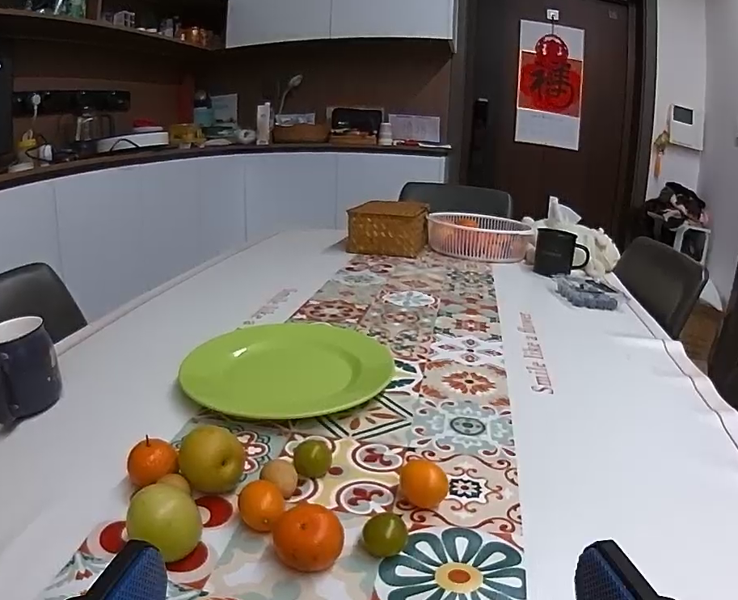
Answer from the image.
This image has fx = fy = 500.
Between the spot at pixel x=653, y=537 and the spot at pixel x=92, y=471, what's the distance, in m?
0.446 metres
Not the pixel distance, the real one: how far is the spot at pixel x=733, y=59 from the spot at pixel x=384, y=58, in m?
1.643 metres
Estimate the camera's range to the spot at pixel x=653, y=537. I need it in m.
0.292 metres
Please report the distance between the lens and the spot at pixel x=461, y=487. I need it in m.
0.352 metres
